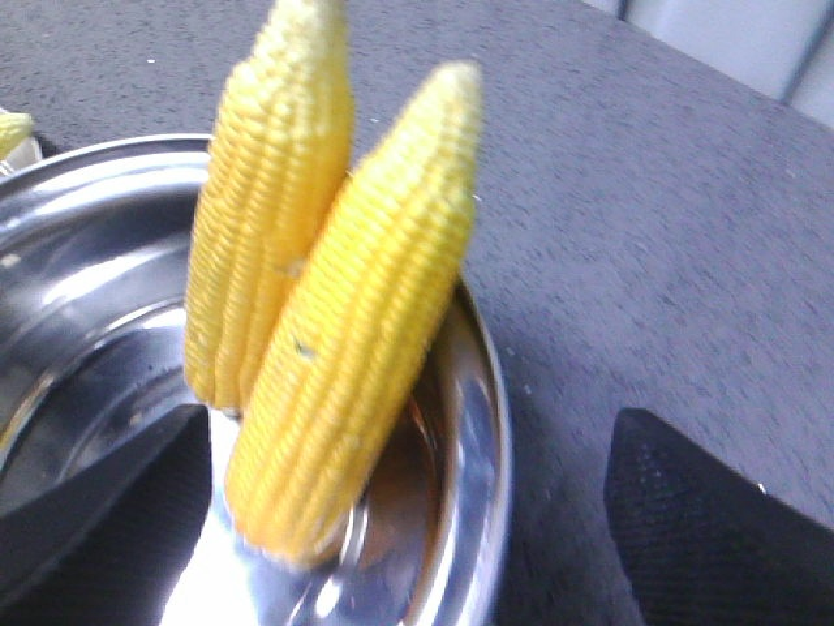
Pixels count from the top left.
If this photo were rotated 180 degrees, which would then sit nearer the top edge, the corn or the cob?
The corn.
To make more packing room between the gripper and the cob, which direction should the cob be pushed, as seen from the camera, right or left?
Left.
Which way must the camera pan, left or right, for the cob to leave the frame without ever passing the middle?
Right.
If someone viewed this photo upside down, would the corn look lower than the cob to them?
No.
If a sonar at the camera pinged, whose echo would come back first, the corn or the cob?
The corn.
